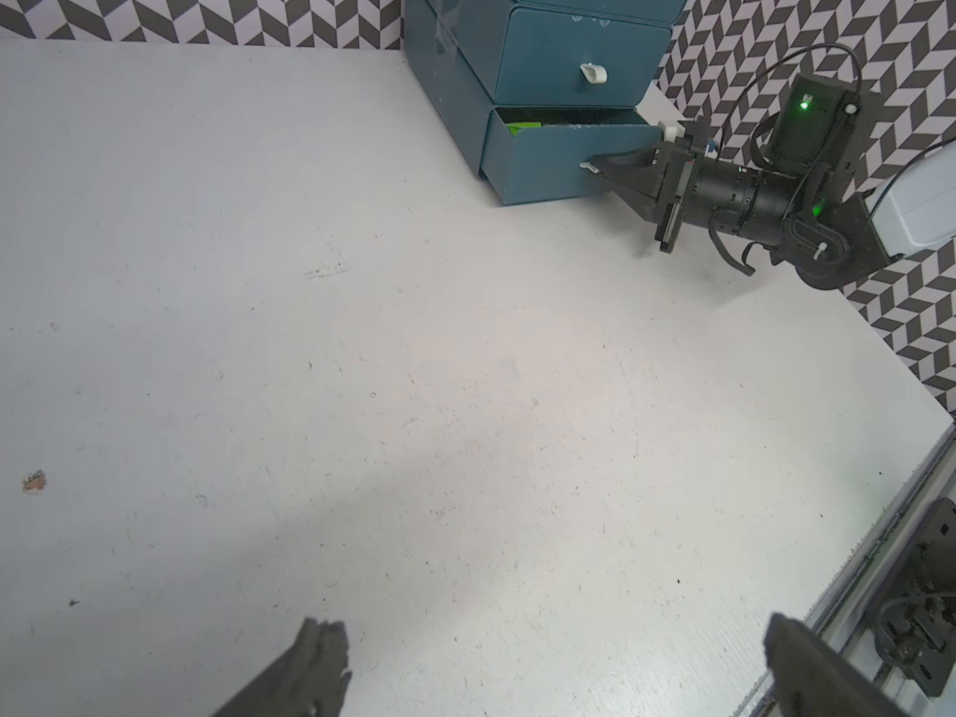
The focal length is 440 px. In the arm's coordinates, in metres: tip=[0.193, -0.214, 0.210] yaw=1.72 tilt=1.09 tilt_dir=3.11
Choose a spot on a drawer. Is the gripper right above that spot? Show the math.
Drawer: at (533, 158)
Where the gripper would land: (423, 669)
Gap right in the picture ≈ 0.049 m
Gap up in the picture ≈ 0.403 m
Picture right, in the arm's axes = (cos(yaw), sin(yaw)) = (cos(1.72), sin(1.72)) = (-0.149, 0.989)
Picture up, in the arm's axes = (-sin(yaw), cos(yaw)) = (-0.989, -0.149)
Move = gap right × picture right + gap up × picture up = 0.049 × (-0.149, 0.989) + 0.403 × (-0.989, -0.149) = (-0.406, -0.012) m
Goal = tip + move = (0.193, -0.214) + (-0.406, -0.012) = (-0.213, -0.226) m
Length of the move = √((-0.406)² + (-0.012)²) = 0.406 m
Lined up (within 0.02 m)? 0.406 ≥ 0.02, so no
